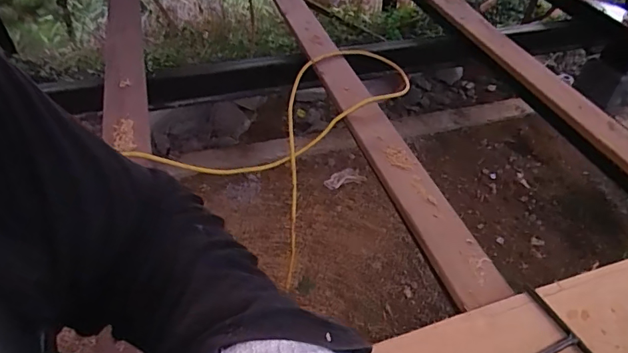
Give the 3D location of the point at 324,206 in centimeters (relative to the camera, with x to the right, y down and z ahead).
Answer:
(5.7, 14.6, 220.2)

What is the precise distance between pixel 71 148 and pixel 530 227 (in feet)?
7.222

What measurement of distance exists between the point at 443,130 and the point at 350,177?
0.746m

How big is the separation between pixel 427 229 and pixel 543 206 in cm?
170.8

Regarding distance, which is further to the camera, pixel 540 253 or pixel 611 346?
pixel 540 253

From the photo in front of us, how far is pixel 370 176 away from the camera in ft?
7.660

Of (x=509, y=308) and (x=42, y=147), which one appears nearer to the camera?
(x=42, y=147)

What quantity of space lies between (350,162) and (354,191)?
213 millimetres

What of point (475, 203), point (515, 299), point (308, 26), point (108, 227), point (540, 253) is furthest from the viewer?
point (475, 203)

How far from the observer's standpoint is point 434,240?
2.547 feet

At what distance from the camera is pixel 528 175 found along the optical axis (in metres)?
2.413

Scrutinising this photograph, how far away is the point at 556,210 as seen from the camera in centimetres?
218.9

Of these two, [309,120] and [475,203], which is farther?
[309,120]

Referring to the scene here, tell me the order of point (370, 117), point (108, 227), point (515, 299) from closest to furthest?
point (108, 227) < point (515, 299) < point (370, 117)

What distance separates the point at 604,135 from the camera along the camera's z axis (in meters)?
1.043

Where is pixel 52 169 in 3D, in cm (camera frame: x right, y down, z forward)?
(-14.1, -0.3, 26.0)

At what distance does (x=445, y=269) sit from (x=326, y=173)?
5.786ft

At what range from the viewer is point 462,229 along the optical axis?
30.68 inches

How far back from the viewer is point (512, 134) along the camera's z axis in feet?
8.855

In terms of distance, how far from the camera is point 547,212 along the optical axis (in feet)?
7.162

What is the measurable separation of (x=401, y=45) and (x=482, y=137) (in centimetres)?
131.8

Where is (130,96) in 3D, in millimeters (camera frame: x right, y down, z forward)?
(-451, -197, 1183)

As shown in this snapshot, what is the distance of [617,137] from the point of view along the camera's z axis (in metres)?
1.021
